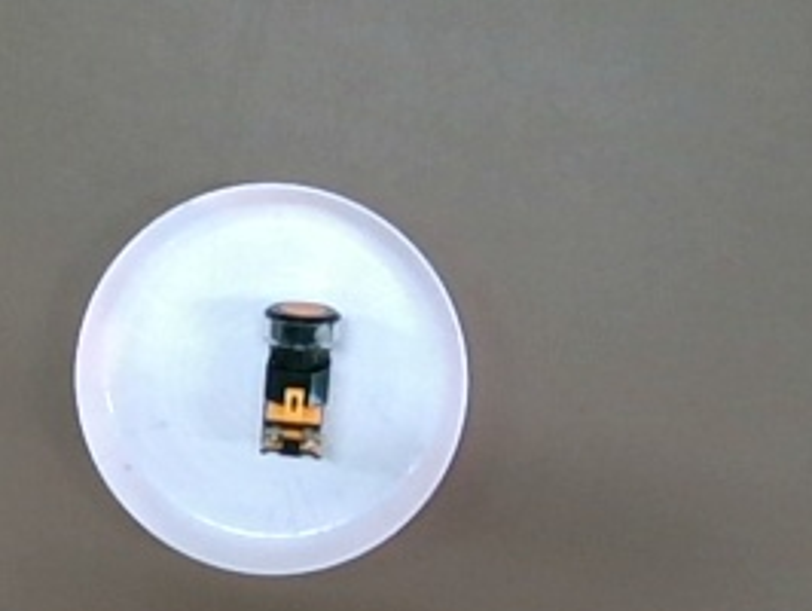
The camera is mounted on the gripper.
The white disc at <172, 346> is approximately 18.4 centimeters in width.
